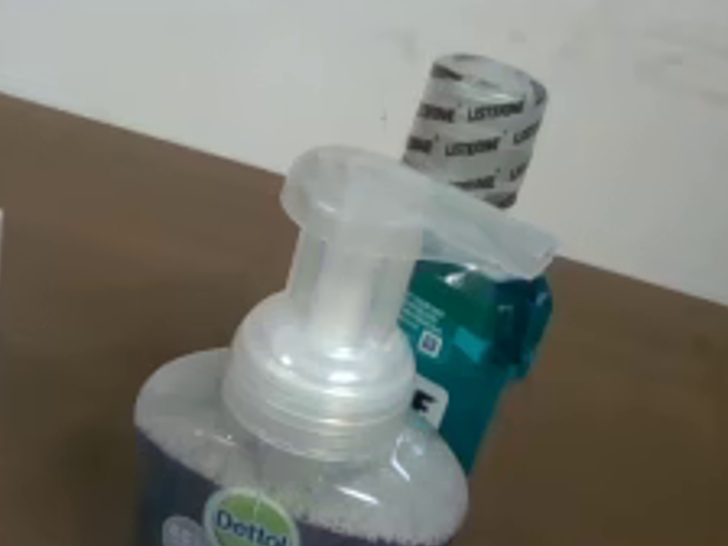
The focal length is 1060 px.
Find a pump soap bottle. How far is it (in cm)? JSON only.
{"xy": [307, 492], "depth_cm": 23.7}
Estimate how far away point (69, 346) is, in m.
0.439
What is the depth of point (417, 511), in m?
0.239
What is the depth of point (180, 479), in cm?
24.8
